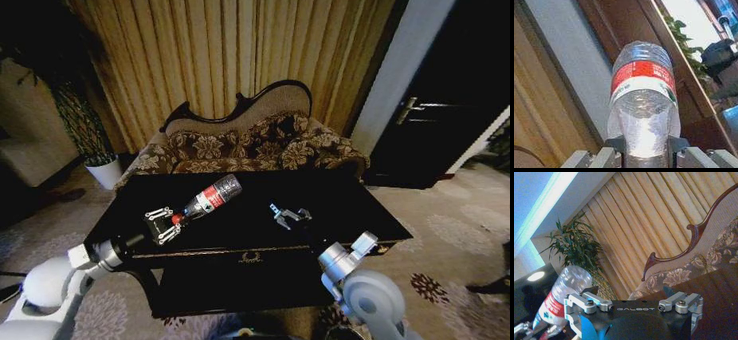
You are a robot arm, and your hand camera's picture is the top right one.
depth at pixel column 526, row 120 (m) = 2.69
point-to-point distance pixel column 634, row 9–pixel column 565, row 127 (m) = 1.29
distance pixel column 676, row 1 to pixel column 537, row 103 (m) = 1.63
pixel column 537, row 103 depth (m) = 2.84
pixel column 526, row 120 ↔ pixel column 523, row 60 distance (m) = 0.60
